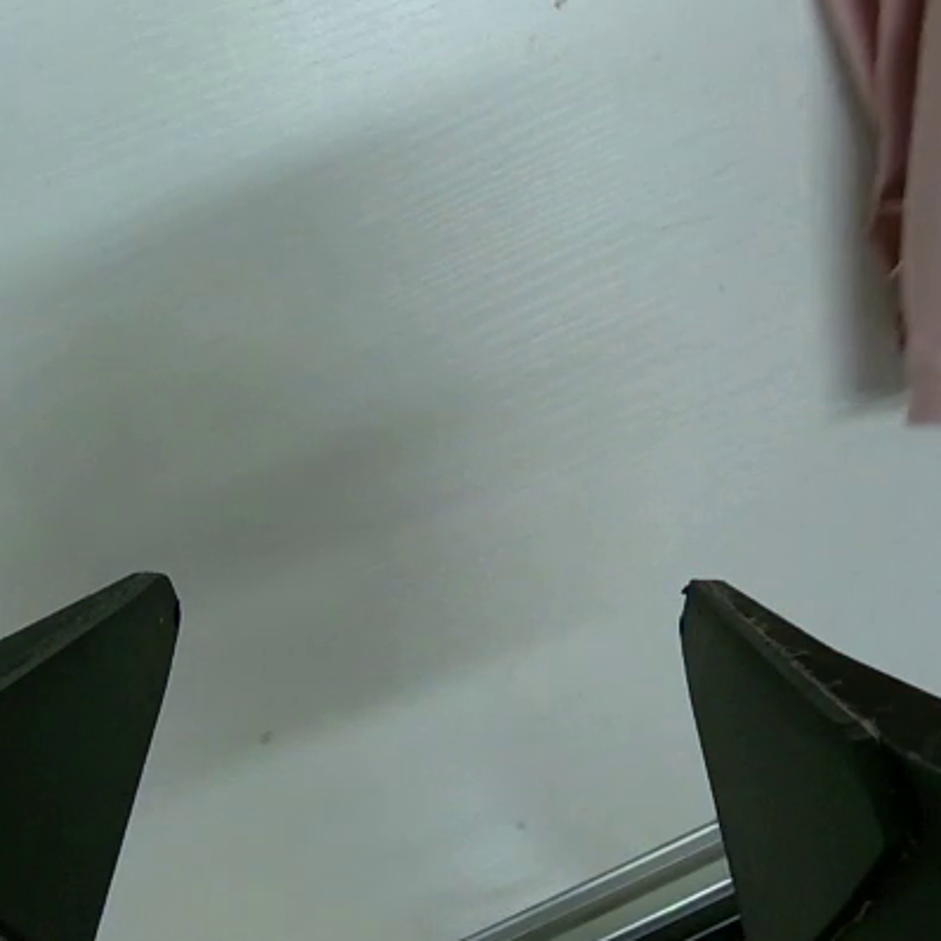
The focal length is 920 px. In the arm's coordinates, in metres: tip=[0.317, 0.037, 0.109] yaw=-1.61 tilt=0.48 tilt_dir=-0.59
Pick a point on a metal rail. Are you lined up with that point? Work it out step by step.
Metal rail: pixel (666, 864)
Going straight down, the gripper lands at: (341, 388)
Error right in the image: about 0.120 m
Error up in the image: about -0.216 m
Image right, in the arm's axes = (cos(yaw), sin(yaw)) = (cos(-1.61), sin(-1.61)) = (-0.039, -0.999)
Image up, in the arm's axes = (-sin(yaw), cos(yaw)) = (0.999, -0.039)
Move = error right * image right + error up * image up = 0.120 * (-0.039, -0.999) + (-0.216) * (0.999, -0.039) = (-0.220, -0.111) m
Target = tip + move = (0.317, 0.037) + (-0.220, -0.111) = (0.097, -0.074) m
Length of the move = sqrt((-0.220)^2 + (-0.111)^2) = 0.246 m
Lined up (within 0.02 m)? 0.246 >= 0.02, so no
